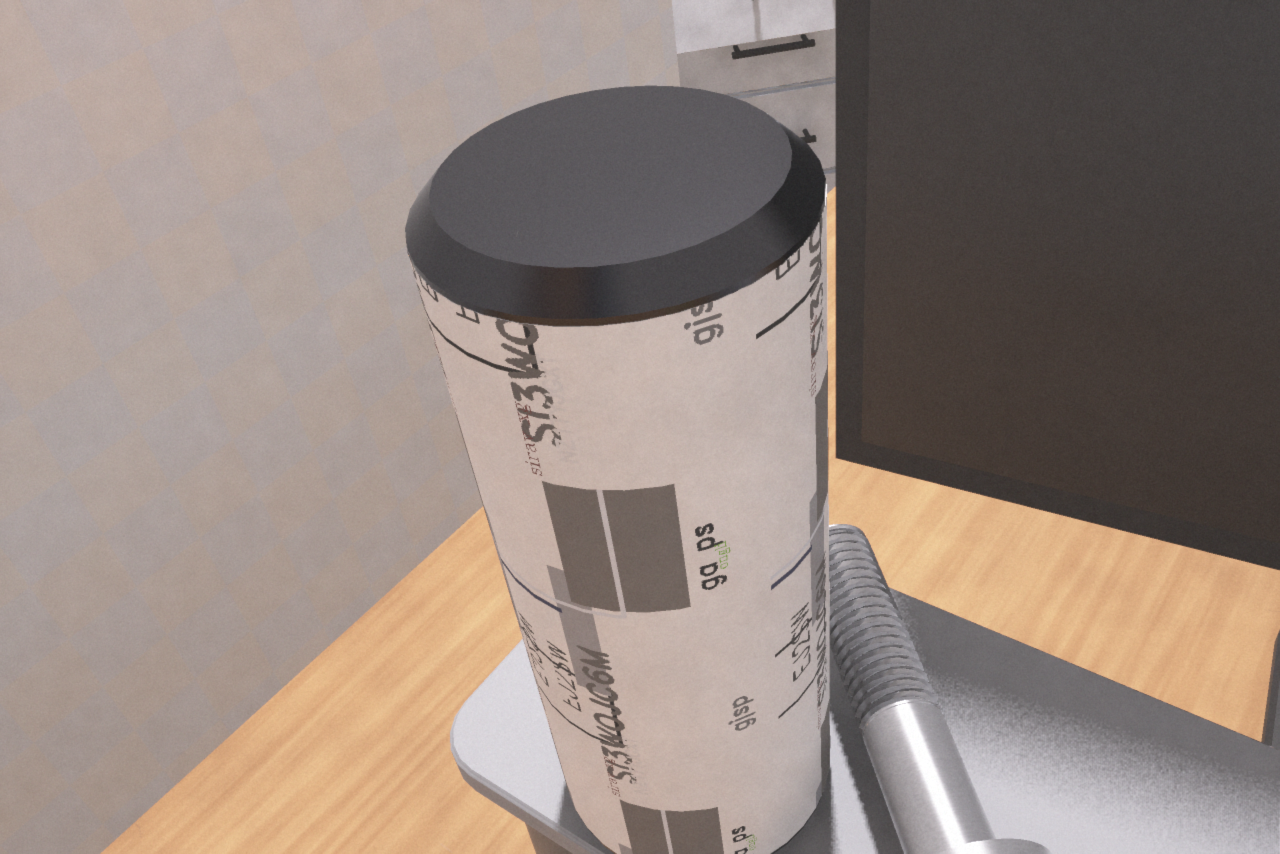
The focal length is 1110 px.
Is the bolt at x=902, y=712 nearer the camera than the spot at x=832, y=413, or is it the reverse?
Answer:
the bolt at x=902, y=712
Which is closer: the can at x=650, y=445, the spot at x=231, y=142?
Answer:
the can at x=650, y=445
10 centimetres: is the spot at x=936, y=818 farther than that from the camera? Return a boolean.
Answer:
true
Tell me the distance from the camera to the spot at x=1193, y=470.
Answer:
about 31 centimetres
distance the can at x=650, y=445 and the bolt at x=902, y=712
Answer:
about 10 centimetres
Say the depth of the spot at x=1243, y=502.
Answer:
about 31 centimetres
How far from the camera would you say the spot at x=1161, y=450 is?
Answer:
about 31 centimetres
